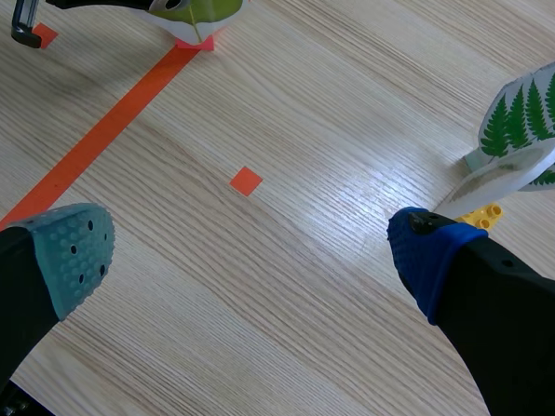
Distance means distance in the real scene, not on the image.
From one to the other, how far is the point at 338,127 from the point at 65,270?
10.33 inches

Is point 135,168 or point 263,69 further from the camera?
point 263,69

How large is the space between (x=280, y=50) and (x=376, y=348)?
10.53 inches

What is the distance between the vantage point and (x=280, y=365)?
0.861 feet

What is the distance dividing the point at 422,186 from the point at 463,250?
0.243 meters

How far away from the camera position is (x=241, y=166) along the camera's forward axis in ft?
0.985

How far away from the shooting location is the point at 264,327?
0.881ft

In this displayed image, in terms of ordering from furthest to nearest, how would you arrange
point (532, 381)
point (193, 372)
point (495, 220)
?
1. point (495, 220)
2. point (193, 372)
3. point (532, 381)

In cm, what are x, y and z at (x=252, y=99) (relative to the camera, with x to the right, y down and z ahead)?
(-2.1, -9.5, 31.7)

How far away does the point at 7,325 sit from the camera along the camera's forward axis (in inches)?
3.10

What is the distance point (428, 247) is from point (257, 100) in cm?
25.4

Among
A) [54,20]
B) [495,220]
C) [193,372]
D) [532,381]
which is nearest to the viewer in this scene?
[532,381]

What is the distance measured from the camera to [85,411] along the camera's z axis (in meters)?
0.244

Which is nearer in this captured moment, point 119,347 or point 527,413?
point 527,413

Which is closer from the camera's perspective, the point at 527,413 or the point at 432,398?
the point at 527,413

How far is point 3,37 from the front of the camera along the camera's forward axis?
1.023ft

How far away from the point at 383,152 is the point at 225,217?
0.146m

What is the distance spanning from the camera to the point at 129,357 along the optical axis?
255 mm

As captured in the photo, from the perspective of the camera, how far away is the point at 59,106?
11.80 inches

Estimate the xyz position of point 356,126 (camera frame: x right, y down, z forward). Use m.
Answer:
(0.069, -0.072, 0.319)

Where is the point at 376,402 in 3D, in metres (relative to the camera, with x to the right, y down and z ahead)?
(0.072, 0.142, 0.261)

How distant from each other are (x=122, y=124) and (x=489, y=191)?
275 mm

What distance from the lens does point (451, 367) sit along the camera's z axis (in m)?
0.272
